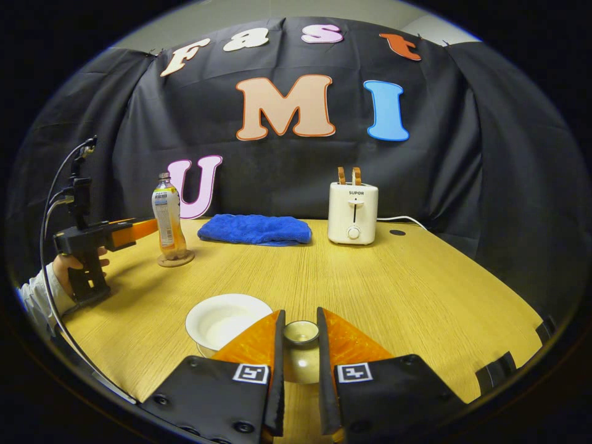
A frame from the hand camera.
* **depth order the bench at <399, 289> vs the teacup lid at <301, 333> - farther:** bench
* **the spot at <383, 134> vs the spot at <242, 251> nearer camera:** spot at <242, 251>
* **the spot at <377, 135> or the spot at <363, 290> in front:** spot at <363, 290>
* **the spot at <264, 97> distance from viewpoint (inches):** 24.3
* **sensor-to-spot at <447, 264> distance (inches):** 14.4
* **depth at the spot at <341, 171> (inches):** 22.5
